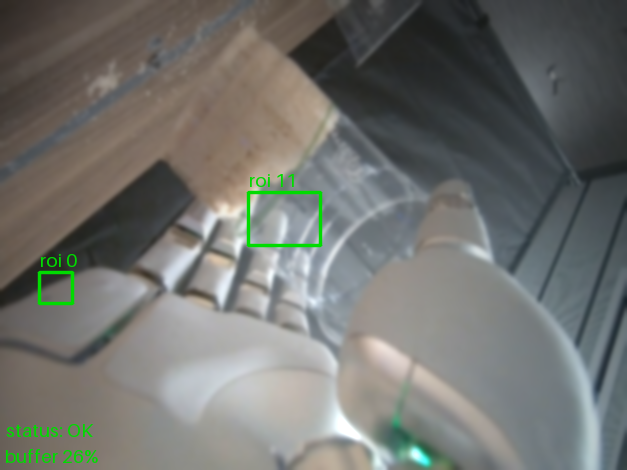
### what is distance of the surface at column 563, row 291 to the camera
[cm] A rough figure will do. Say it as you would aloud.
one hundred sixty-one centimetres

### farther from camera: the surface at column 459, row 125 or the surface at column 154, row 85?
the surface at column 459, row 125

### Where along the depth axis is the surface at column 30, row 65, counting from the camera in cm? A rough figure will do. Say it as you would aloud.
sixteen centimetres

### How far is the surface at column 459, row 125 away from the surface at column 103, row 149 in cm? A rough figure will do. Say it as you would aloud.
eighty-eight centimetres

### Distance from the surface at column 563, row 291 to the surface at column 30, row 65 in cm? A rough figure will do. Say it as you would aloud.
two hundred seven centimetres

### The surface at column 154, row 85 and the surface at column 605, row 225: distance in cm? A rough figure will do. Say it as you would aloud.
two hundred twenty-eight centimetres

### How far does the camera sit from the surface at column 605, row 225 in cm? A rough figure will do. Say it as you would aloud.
one hundred seventy-six centimetres

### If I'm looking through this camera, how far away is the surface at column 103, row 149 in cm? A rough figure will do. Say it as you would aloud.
thirty centimetres

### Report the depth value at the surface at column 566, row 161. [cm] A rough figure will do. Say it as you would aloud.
one hundred eleven centimetres

